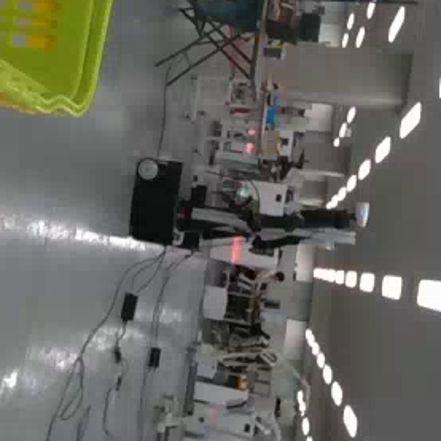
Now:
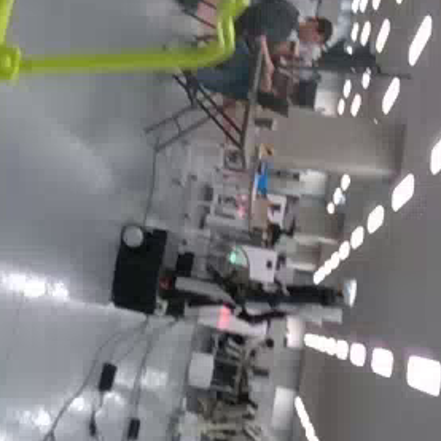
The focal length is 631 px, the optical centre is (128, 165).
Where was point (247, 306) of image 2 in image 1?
[262, 232]
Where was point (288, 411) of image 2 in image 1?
[299, 342]
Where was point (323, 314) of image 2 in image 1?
[337, 237]
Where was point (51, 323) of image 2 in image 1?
[76, 255]
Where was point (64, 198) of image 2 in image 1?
[82, 132]
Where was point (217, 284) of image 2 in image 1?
[232, 212]
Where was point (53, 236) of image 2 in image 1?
[74, 169]
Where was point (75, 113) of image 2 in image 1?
hidden
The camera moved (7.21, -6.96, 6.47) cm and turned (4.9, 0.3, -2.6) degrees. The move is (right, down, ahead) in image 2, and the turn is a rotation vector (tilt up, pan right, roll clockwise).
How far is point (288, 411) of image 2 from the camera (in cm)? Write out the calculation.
Same point in image 1: (299, 342)
Lens distortion: small
Without the rotation = (299, 342) rotated by (-4.9, -0.3, 2.6) degrees = (291, 409)
Shift in x = 291 - 288 = 3 px, too small to triangulate
Estimated depth ≈ 966.8 cm
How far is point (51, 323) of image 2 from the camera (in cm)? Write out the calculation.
Same point in image 1: (76, 255)
Lens distortion: small
Without the rotation = (76, 255) rotated by (-4.9, -0.3, 2.6) degrees = (66, 308)
Shift in x = 66 - 51 = 15 px
Pixels from centre = 66 - 128 = -62 px
Depth = (focal length * move right - pixels from centre * move ahead) / shift = (631 * 7.21 - (-62) * 6.47) / 15 = (4549.51 - (-401.14)) / 15 = 4950.65 / 15 = 330.0 cm
